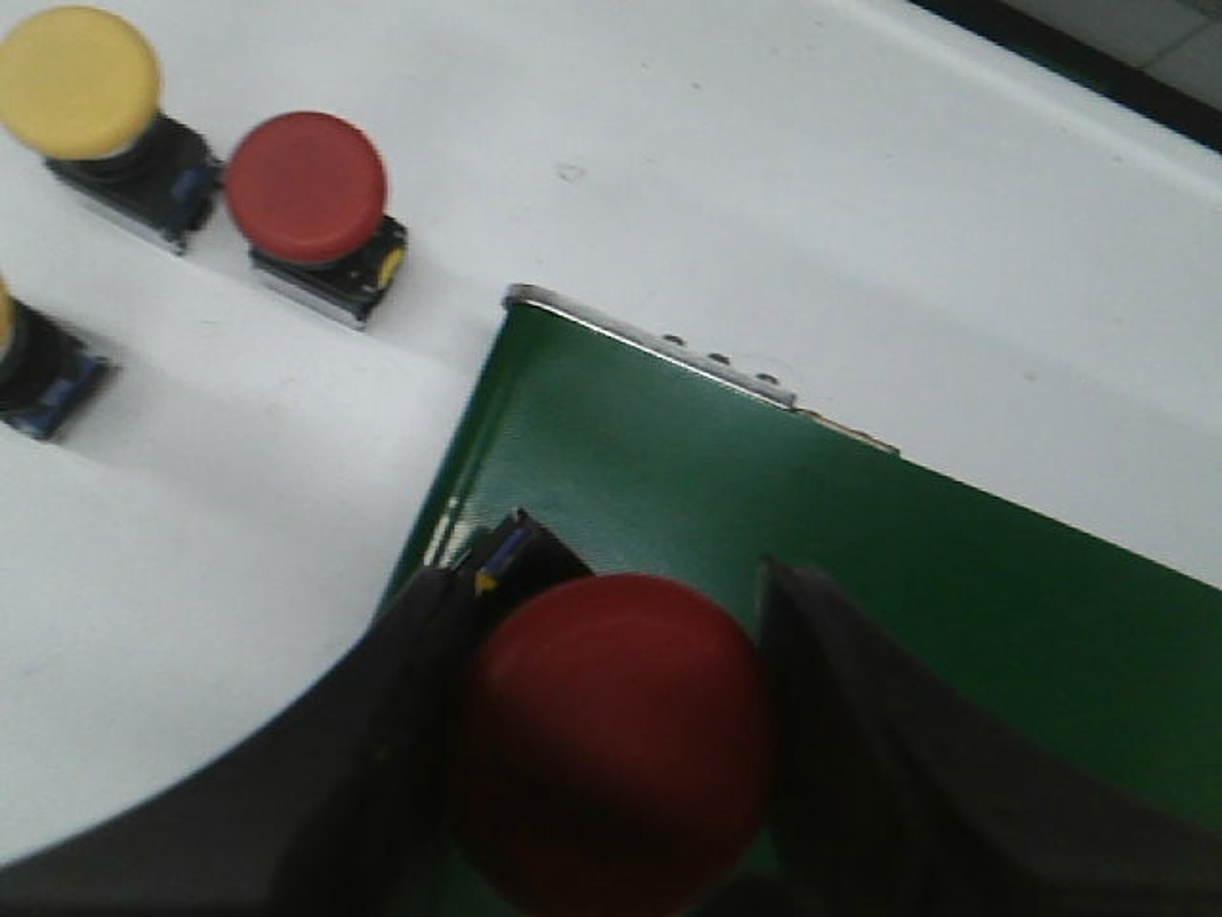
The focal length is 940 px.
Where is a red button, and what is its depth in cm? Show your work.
Location: (615, 747)
Edge pixels: (453, 745), (772, 745)
Apparent size = 772 − 453 = 319 px
Actual size ≈ 3.5 cm
Distance = focal length × actual size ÷ apparent size = 940 × 3.5 ÷ 319 = 10.3 cm
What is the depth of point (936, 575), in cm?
25.0
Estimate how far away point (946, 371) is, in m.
0.335
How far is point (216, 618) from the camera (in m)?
0.281
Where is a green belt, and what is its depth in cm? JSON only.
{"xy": [993, 575], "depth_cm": 25.3}
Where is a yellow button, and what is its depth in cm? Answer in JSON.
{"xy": [77, 81], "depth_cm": 22.7}
